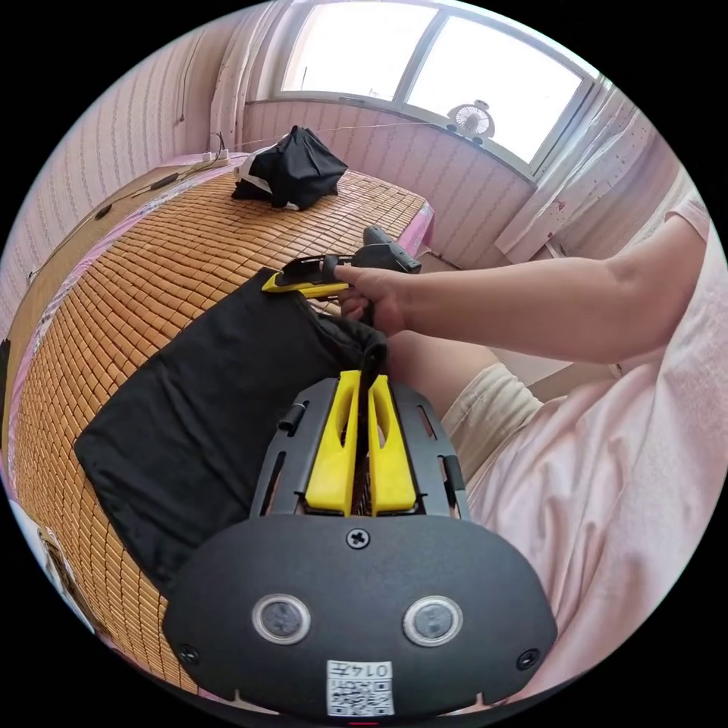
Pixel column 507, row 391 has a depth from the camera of 224 millimeters.
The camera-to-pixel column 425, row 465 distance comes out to 70 millimeters.
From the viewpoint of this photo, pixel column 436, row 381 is 270 millimeters away.
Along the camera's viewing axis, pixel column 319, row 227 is 458 millimeters out.
